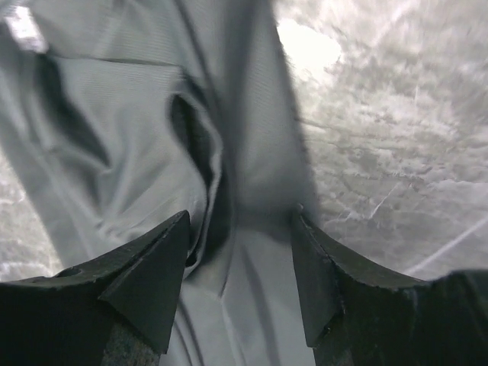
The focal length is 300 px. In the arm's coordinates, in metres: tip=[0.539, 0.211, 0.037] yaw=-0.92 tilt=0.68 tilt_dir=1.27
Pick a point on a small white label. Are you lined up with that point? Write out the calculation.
Small white label: at (23, 26)
Where the gripper would land if it went straight down: (247, 211)
Error right in the image: about -0.161 m
Error up in the image: about 0.099 m
Image right, in the arm's axes = (cos(yaw), sin(yaw)) = (cos(-0.92), sin(-0.92)) = (0.606, -0.796)
Image up, in the arm's axes = (-sin(yaw), cos(yaw)) = (0.796, 0.606)
Move = error right * image right + error up * image up = -0.161 * (0.606, -0.796) + 0.099 * (0.796, 0.606) = (-0.019, 0.188) m
Goal = tip + move = (0.539, 0.211) + (-0.019, 0.188) = (0.520, 0.399) m
Distance to move = sqrt((-0.019)^2 + 0.188^2) = 0.189 m
Lined up (within 0.02 m)? 0.189 >= 0.02, so no
